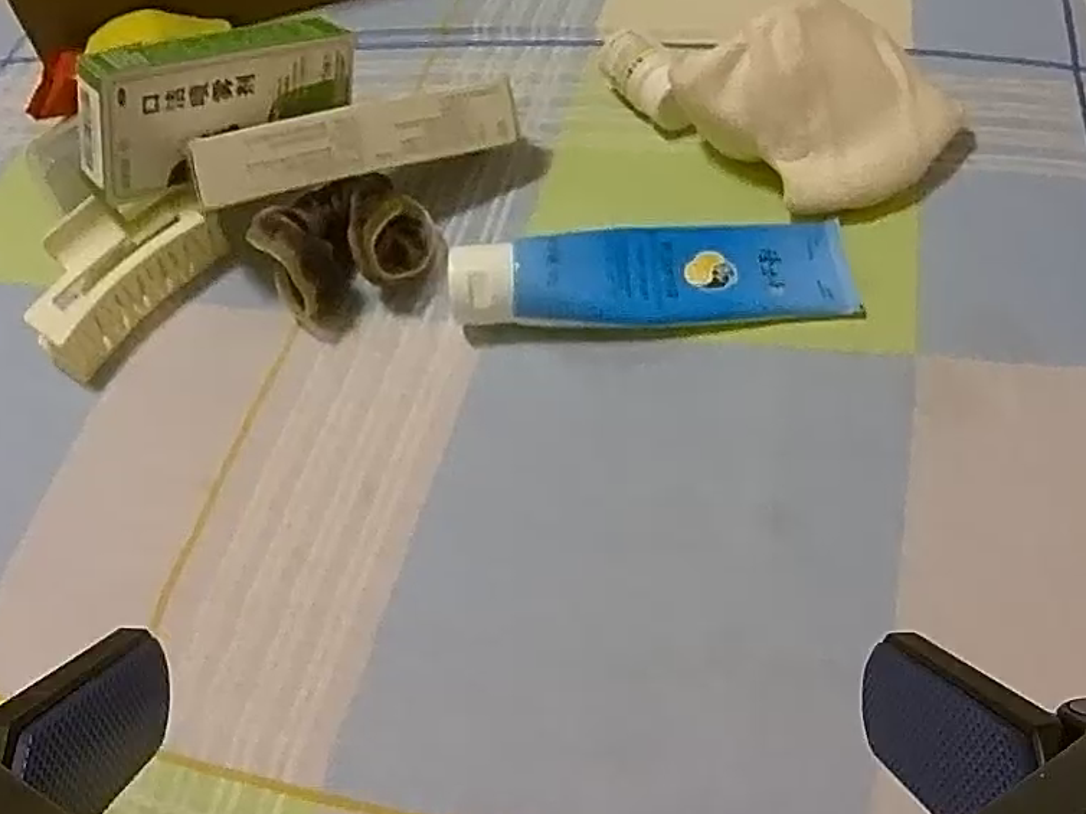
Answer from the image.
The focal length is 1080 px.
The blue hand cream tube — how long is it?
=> Around 14.1 cm.
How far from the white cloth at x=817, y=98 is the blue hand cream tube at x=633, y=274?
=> Around 9.6 cm.
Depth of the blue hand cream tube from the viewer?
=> Around 37.1 cm.
